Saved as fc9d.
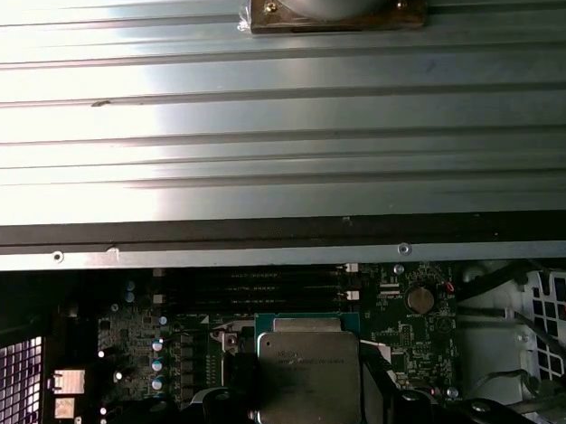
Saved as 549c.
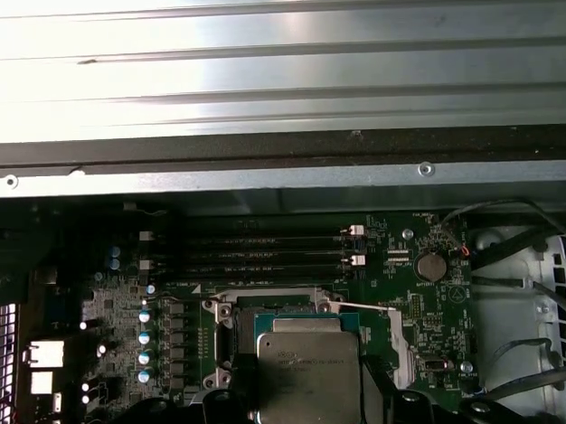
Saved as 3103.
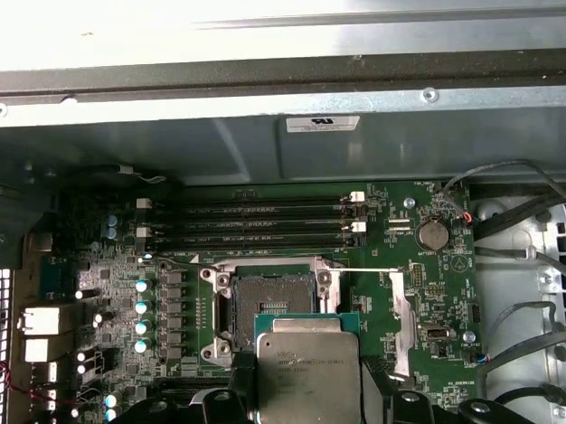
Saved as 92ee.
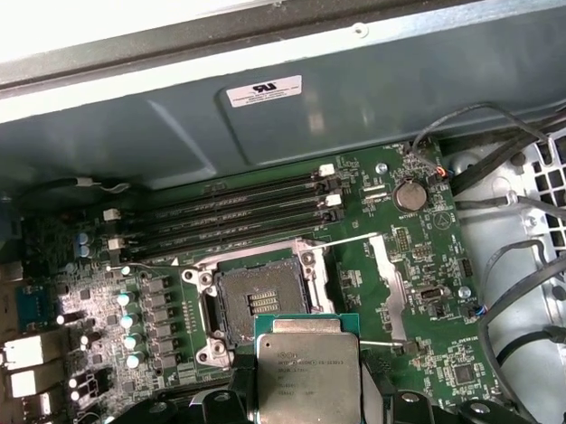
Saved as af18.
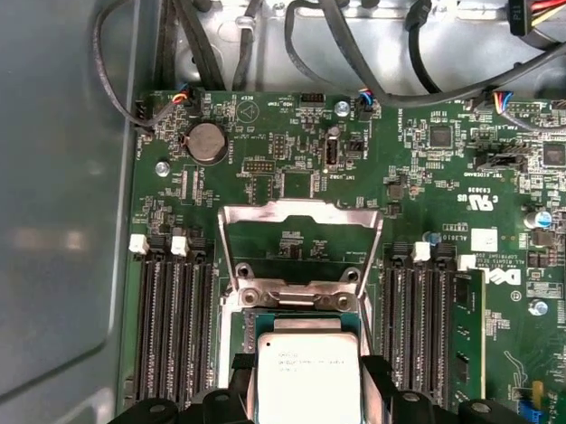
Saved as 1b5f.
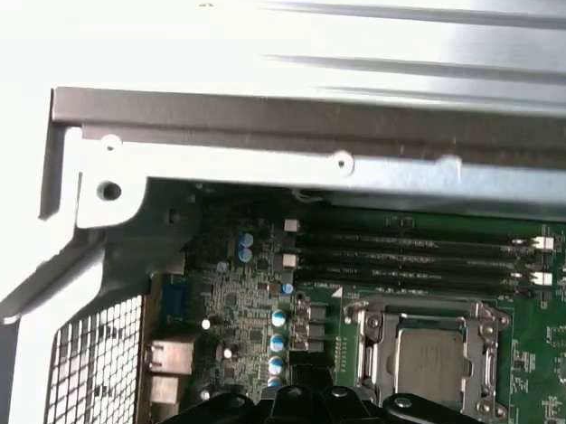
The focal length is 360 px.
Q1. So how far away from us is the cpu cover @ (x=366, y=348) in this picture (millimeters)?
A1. About 215 mm

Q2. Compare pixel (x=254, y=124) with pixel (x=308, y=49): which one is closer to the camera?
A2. Pixel (x=254, y=124)

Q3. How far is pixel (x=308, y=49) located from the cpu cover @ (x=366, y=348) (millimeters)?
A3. About 200 mm

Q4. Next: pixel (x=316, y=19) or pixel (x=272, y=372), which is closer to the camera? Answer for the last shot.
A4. Pixel (x=272, y=372)

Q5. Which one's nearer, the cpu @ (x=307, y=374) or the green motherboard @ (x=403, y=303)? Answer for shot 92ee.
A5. The cpu

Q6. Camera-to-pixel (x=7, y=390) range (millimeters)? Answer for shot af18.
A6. About 116 mm

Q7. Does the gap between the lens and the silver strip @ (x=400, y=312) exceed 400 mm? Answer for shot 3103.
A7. Nope

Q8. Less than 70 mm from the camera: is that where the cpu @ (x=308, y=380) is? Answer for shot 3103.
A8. Nope

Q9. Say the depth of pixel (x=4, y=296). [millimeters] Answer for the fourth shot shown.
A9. About 226 mm

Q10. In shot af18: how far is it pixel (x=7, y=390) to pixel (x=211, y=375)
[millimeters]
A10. About 87 mm

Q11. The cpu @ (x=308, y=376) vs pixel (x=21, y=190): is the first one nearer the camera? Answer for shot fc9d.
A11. Yep

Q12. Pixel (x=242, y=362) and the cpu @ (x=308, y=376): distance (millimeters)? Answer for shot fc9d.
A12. About 26 mm

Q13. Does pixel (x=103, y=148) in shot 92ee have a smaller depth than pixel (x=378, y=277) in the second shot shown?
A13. Yep

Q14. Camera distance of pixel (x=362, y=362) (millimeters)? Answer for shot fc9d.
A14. About 138 mm

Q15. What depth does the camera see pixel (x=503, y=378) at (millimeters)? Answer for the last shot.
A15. About 217 mm

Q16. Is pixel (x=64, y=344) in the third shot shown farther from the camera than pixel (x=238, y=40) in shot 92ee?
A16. Yep

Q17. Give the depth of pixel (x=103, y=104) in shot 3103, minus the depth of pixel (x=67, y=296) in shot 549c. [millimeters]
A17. -145 mm

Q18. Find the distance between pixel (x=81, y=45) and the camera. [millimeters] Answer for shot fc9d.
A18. About 346 mm

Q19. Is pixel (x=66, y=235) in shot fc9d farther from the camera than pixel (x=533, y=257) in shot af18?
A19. Nope

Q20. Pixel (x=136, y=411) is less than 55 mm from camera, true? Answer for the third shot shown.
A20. Nope

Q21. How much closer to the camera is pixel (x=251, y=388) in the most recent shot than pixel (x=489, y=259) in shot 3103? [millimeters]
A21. 46 mm

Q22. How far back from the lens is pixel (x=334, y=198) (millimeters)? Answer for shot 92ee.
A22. About 232 mm

